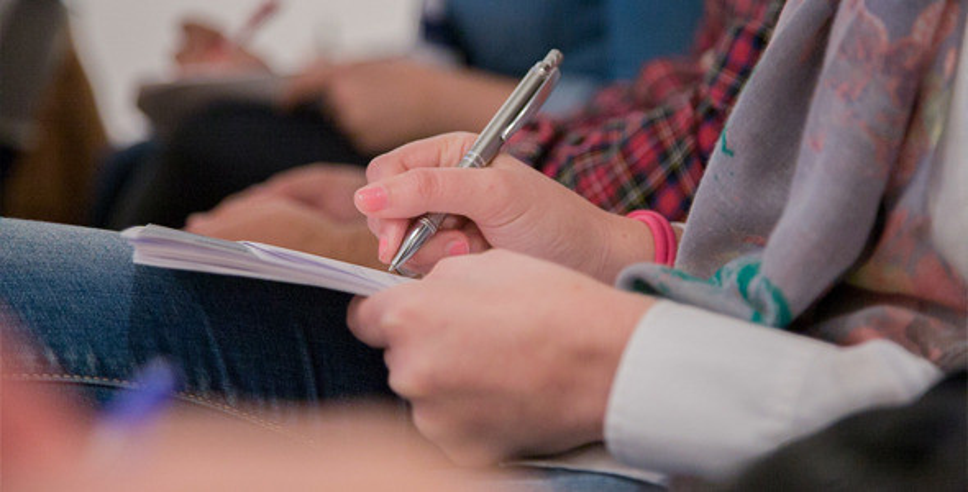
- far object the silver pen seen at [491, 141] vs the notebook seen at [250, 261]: the silver pen
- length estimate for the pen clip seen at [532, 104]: 1.7 inches
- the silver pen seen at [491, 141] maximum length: 5.4 inches
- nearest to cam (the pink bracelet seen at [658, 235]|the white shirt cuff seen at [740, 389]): the white shirt cuff
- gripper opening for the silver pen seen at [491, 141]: 0.5 inches
